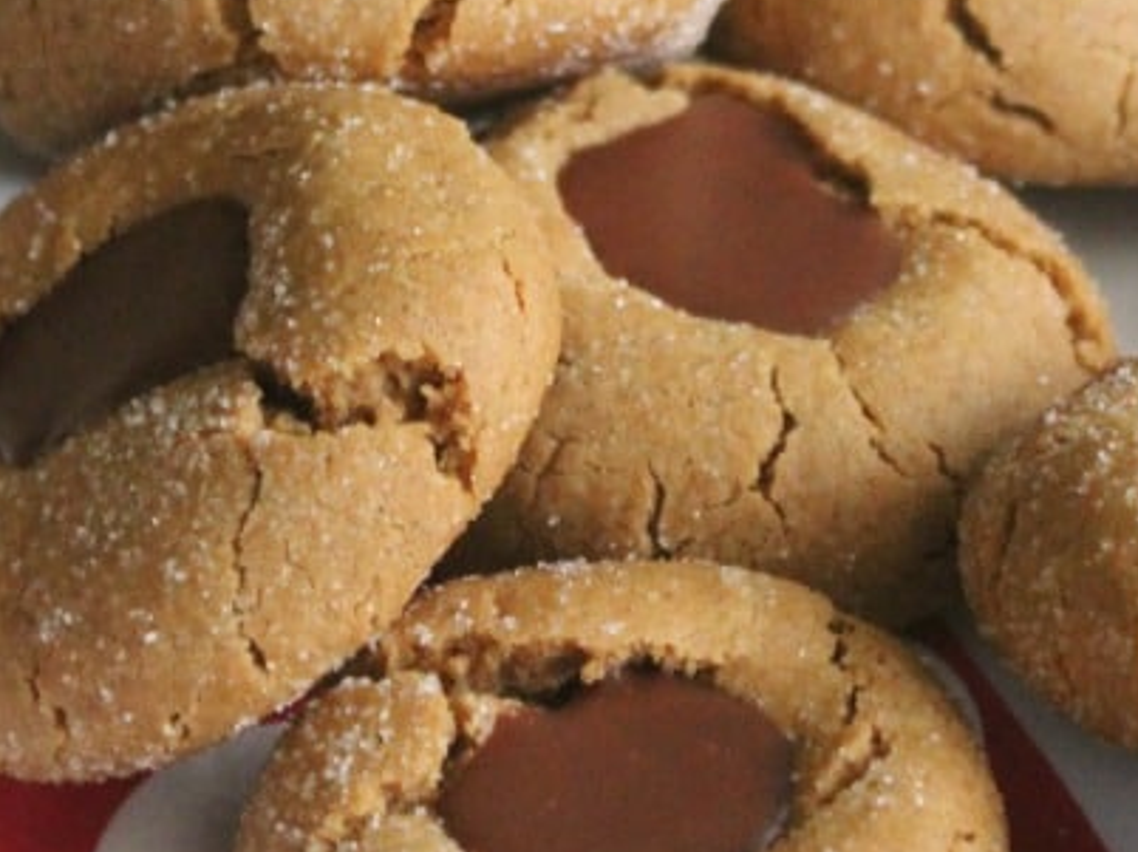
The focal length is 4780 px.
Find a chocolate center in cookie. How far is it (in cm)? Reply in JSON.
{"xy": [624, 793], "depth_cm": 34.1}
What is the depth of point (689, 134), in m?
0.393
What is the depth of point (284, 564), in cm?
34.5
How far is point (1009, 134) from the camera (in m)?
0.413
